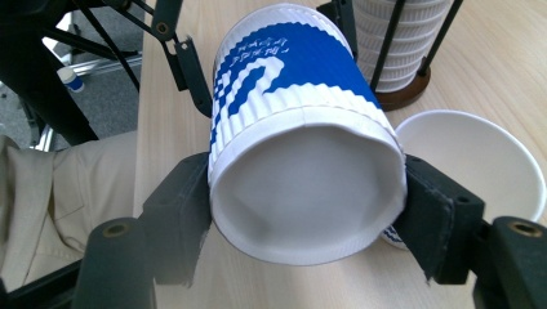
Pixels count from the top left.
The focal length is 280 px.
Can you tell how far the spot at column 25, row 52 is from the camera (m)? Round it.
I'd say 0.34m.
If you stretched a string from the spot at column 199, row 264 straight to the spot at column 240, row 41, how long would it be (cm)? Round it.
approx 19cm
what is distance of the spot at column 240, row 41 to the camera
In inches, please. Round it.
Roughly 4in from the viewpoint.
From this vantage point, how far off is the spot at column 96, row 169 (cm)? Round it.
The depth is 36cm.
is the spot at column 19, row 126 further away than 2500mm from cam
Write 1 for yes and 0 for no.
0
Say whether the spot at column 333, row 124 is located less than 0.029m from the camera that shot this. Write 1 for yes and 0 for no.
0
